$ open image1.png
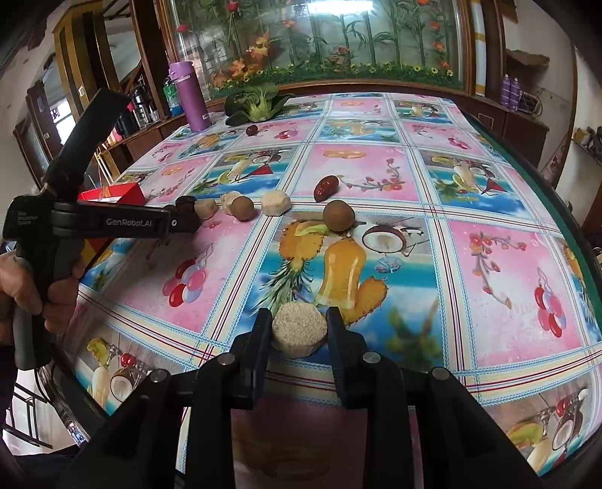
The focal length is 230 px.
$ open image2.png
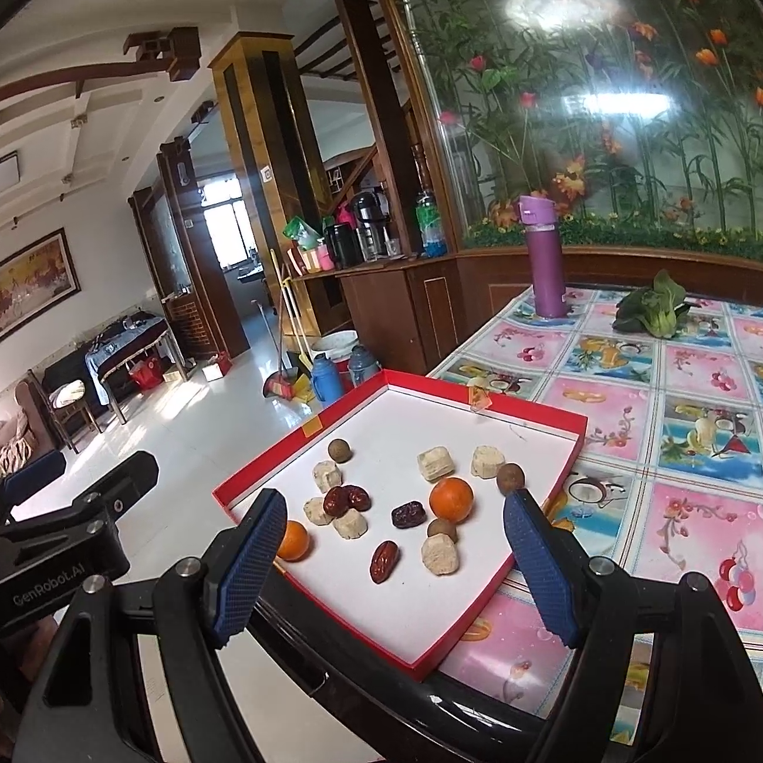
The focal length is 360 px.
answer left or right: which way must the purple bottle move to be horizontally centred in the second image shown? left
